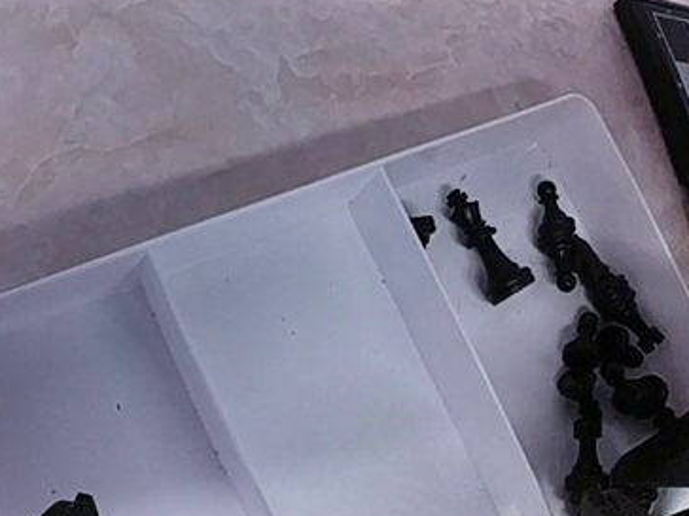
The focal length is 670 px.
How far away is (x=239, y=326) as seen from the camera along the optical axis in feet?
0.72

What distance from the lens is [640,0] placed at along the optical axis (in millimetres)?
332

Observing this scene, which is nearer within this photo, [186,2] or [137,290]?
[137,290]

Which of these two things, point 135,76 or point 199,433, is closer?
point 199,433

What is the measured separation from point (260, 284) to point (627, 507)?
15.7 centimetres

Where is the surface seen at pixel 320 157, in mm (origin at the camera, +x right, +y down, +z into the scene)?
(-9, -37, 248)

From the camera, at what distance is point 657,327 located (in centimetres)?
27.4

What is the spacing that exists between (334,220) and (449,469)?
9.9 centimetres

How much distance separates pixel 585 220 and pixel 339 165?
11.2 centimetres

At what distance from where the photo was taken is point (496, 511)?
0.23 metres

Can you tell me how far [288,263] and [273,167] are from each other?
0.120 ft

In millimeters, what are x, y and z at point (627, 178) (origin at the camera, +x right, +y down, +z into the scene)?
(116, -31, 255)

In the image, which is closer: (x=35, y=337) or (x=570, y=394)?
(x=35, y=337)

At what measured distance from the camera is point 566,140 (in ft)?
0.89

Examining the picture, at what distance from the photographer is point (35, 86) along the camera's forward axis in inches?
8.52

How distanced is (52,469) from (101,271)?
6.4 cm

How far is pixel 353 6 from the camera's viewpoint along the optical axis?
27.6 centimetres

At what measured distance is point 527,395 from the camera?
24.6 centimetres

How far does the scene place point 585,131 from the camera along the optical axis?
0.26 metres

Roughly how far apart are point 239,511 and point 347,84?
166 millimetres

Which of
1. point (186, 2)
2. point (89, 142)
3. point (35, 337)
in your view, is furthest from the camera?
point (186, 2)

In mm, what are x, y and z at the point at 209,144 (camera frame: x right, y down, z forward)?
(-49, -40, 234)

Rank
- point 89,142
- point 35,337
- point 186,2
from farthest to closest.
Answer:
point 186,2 → point 89,142 → point 35,337
